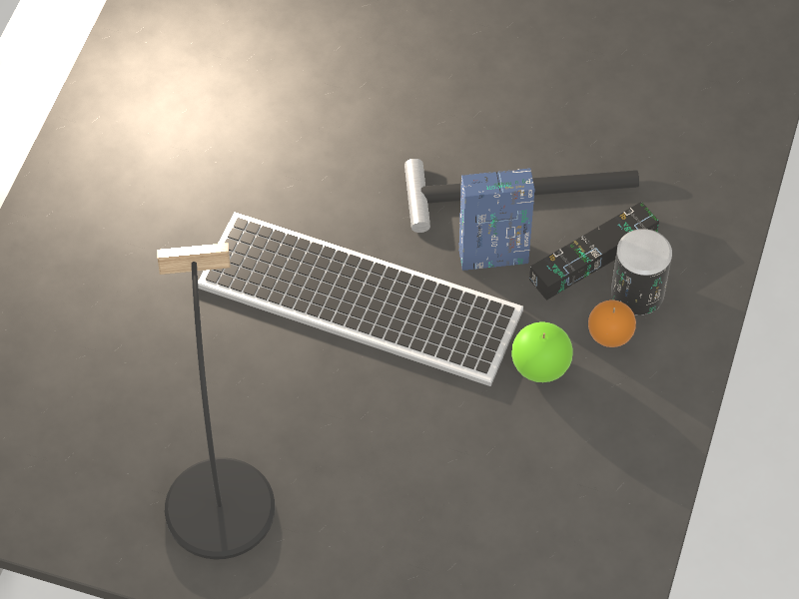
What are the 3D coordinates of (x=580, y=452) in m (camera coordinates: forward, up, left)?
(2.784, -0.203, -0.240)

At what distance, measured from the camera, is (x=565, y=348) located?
9.172ft

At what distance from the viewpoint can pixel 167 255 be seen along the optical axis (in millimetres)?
2667

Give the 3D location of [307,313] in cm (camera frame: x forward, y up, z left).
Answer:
(288.4, -2.0, 12.7)

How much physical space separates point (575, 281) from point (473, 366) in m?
0.204

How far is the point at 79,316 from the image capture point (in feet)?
9.516

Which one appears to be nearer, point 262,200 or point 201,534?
point 201,534

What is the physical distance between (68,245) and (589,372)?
2.472 ft

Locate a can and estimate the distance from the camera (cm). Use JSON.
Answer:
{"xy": [641, 271], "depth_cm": 280.6}

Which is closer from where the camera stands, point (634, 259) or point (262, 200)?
point (634, 259)

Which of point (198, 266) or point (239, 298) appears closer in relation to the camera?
point (198, 266)

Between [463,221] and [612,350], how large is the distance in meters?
0.270

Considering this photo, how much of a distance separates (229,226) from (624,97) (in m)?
0.618

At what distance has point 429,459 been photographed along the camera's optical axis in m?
2.780

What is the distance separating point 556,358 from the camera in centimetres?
278.7

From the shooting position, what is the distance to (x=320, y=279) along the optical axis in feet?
9.552

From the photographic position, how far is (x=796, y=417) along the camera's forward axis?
3.571 m

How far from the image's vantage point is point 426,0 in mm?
3198
